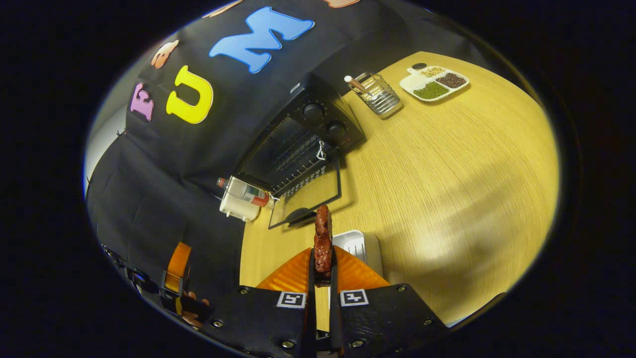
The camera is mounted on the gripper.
distance between the surface at 363,223 and the surface at 218,239 = 1132 mm
the surface at 289,278 depth from viewpoint = 81 mm
the surface at 447,185 depth value = 163 mm
the surface at 321,299 vs the surface at 189,127 nearer camera = The surface at 321,299
measured depth of the surface at 218,239 = 934 mm
